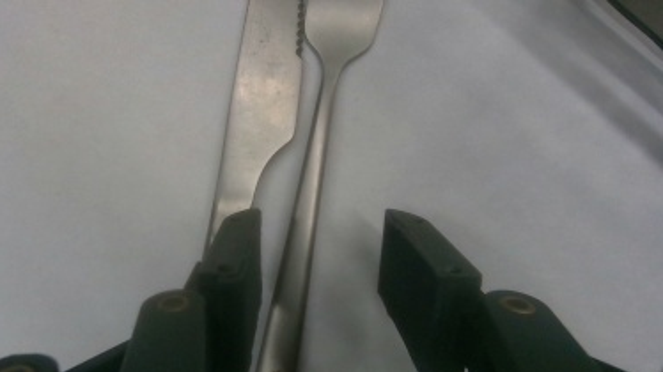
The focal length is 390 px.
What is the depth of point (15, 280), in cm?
11.8
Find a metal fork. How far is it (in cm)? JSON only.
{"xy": [341, 20], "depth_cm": 12.3}
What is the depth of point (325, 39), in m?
0.122
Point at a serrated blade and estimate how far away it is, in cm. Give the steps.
Pixel: (263, 119)
Opposite edges: (229, 119), (294, 129)
Size in the image = √((294 - 229)² + (129 - 119)²) = 66 px
Physical size ≈ 2.0 cm
Depth = focal length × physical size / size in the image = 390 × 2.0 / 66 = 11.8 cm
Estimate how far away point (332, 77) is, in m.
0.121
